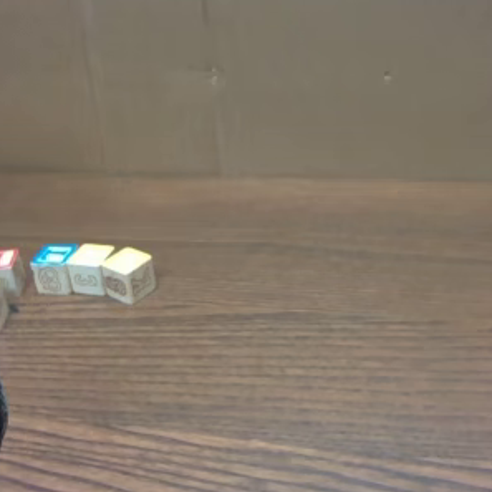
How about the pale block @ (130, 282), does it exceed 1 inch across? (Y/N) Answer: Y
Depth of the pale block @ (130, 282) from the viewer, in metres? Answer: Approx. 0.421 metres
